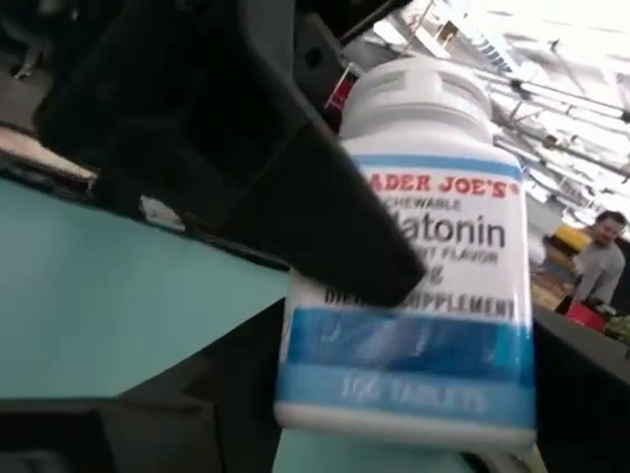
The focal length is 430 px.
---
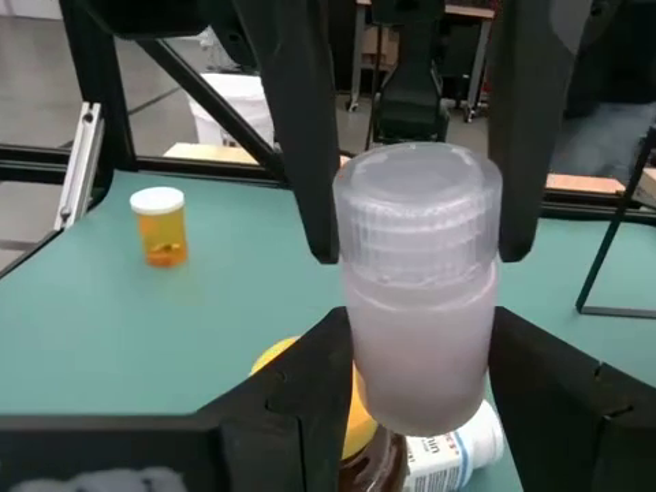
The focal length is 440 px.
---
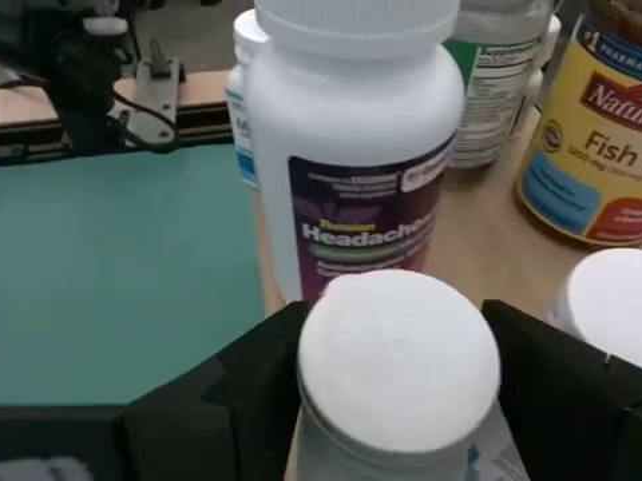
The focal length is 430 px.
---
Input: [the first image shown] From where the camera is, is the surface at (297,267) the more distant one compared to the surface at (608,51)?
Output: No.
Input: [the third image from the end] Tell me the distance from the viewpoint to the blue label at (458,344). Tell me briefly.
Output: 7.1 cm.
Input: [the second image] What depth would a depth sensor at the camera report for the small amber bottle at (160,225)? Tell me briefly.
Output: Its depth is about 42.1 cm.
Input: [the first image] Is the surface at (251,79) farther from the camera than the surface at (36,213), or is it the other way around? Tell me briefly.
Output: The surface at (36,213) is the farther one.
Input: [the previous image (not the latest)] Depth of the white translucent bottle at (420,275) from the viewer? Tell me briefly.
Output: The depth is 7.8 cm.
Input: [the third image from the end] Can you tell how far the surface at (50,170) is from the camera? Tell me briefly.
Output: It's about 51.9 cm away.
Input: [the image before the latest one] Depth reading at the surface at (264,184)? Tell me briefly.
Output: Approximately 59.1 cm.
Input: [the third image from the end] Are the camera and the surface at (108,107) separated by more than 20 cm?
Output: No.
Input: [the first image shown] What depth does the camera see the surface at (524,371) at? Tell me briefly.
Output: Roughly 7.3 cm from the viewpoint.
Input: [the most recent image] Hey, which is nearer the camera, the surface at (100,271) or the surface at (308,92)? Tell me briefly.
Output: Should be the surface at (308,92).
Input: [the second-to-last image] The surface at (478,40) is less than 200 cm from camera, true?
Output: No.
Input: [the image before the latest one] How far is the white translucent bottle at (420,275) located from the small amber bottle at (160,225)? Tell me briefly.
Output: About 38.3 cm, straight-line.
